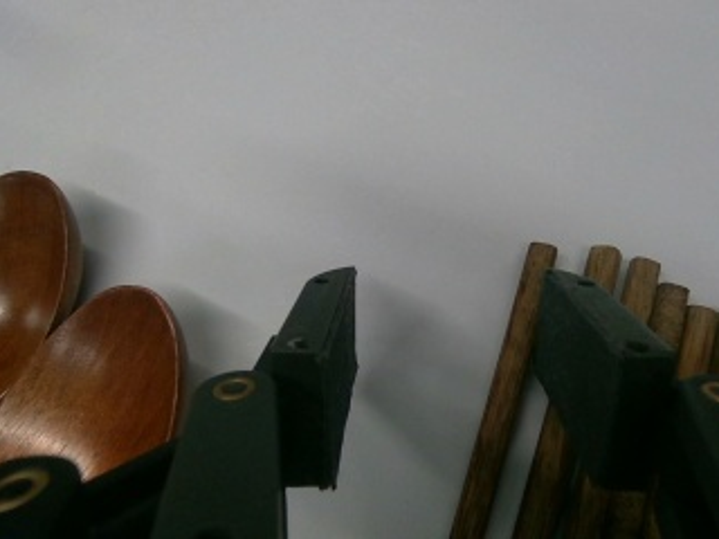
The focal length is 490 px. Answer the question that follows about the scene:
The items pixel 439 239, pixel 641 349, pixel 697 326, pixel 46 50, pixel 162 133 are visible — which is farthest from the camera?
pixel 46 50

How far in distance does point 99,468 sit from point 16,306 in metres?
0.047

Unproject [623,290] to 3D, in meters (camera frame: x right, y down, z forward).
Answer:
(0.063, 0.005, 0.111)

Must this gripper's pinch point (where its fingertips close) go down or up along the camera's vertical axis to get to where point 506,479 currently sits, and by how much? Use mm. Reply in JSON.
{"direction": "down", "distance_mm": 39}

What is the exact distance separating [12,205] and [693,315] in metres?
0.166

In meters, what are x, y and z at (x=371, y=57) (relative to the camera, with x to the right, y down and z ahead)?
(0.004, -0.067, 0.154)

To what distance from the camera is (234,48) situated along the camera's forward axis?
163 millimetres

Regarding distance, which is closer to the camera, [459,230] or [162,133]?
[459,230]

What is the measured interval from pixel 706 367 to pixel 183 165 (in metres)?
0.145

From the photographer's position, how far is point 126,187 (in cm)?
14.7

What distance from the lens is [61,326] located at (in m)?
0.114

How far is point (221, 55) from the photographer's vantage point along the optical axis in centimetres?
16.3

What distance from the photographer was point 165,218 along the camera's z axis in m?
0.141

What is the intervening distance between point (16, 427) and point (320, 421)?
0.081m

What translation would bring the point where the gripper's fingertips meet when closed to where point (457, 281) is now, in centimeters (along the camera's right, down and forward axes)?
(0.7, -0.3, 1.1)

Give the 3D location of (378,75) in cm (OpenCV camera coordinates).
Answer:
(0.6, -6.0, 15.1)

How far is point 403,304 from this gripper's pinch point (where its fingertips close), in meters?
0.013

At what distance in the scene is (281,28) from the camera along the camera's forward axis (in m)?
0.164

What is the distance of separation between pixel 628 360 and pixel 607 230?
0.070 meters

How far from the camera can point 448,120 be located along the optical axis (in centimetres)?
14.1

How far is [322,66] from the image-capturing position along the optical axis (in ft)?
0.510

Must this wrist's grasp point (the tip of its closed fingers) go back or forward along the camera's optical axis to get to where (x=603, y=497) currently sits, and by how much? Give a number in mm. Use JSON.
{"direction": "back", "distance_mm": 18}

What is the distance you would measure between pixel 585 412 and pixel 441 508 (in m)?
0.046

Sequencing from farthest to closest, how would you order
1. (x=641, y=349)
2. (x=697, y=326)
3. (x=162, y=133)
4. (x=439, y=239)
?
1. (x=162, y=133)
2. (x=439, y=239)
3. (x=697, y=326)
4. (x=641, y=349)

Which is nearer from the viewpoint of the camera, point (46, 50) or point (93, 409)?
point (93, 409)

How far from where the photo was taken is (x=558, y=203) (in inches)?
4.97
